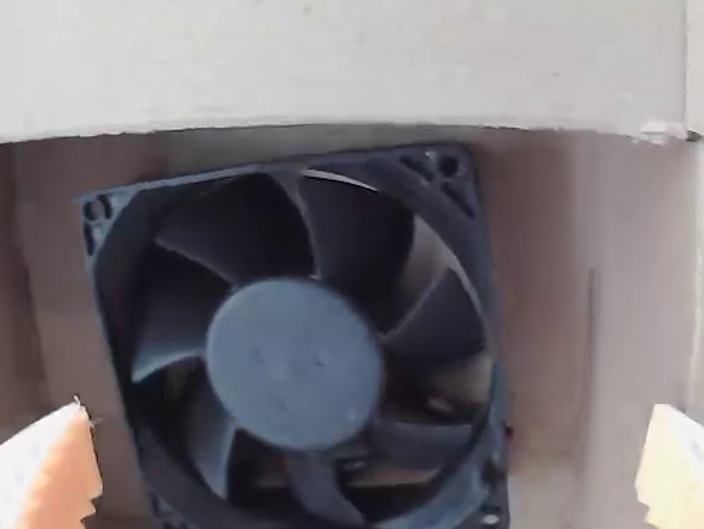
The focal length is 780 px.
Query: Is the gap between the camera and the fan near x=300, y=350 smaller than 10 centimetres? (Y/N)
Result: N.
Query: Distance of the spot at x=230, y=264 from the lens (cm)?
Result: 17.9
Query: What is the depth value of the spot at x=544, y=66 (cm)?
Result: 9.4
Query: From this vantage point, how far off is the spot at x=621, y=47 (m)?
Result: 0.091
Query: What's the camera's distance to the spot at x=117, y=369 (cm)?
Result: 18.2
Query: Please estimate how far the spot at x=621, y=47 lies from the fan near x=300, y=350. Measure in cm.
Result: 10.6
